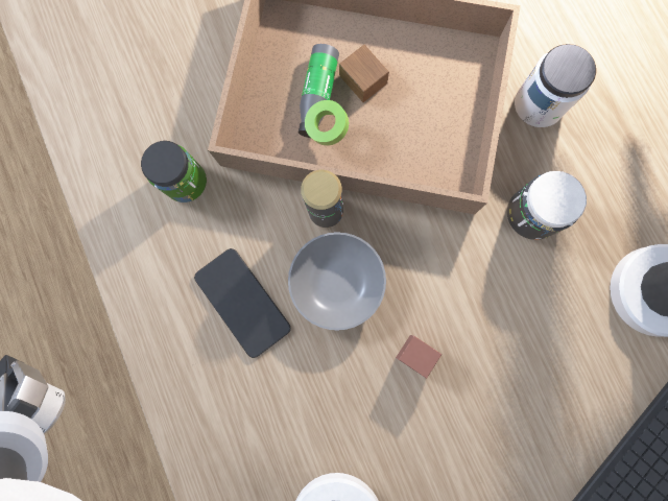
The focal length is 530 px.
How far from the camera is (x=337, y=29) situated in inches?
33.31

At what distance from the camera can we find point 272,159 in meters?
0.744

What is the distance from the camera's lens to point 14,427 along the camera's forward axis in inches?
16.26

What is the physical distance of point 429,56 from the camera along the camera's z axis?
2.738 feet

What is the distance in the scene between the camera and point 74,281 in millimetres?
1683

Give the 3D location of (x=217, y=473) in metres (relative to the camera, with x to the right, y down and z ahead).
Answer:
(-0.168, 0.321, 0.757)

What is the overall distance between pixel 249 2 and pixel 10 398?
2.007 feet

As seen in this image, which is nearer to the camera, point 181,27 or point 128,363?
point 128,363

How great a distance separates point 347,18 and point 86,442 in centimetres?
145.4

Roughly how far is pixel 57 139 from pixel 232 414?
514 mm

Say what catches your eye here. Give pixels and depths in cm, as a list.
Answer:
- block [363,73]: 79.1 cm
- jar [547,205]: 69.7 cm

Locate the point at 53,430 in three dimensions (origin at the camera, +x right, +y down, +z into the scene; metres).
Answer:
(-0.863, 0.555, 1.618)

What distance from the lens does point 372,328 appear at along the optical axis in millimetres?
780

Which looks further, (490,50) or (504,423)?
(490,50)

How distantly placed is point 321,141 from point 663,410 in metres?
0.611

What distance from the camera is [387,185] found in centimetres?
73.7

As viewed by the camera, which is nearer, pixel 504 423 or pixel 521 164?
pixel 504 423

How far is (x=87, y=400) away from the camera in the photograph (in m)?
1.628
